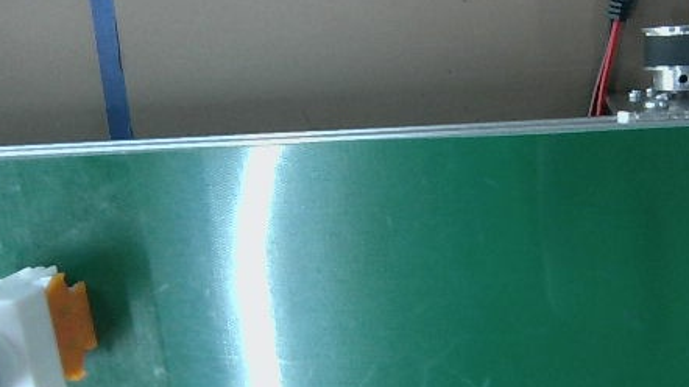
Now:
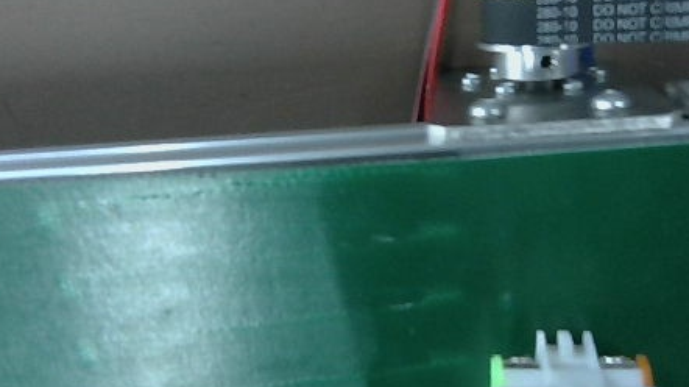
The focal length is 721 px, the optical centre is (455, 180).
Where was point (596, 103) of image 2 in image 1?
out of view
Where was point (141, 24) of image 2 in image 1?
[400, 58]
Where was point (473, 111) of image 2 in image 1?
[643, 105]
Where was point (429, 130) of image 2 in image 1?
[616, 115]
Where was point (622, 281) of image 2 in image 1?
out of view
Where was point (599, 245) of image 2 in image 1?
out of view
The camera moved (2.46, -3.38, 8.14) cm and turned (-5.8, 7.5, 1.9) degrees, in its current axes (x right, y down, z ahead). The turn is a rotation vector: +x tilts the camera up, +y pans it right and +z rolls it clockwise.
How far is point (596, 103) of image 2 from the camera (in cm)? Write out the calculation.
Same point in image 1: out of view, so can't triangulate
Estimated depth: about 14.5 cm
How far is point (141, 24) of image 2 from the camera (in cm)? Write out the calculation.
Same point in image 1: (400, 58)
Lens distortion: small
Without the rotation = (400, 58) rotated by (5.8, -7.5, -1.9) degrees = (296, -18)
Disparity in x = 296 - 141 = 155 px
Pixels from centre = 296 - 455 = -159 px
Depth = (focal length * move right - pixels from centre * move ahead) / disparity = (721 * 2.46 - (-159) * 8.14) / 155 = (1773.66 - (-1294.26)) / 155 = 3067.92 / 155 = 19.8 cm
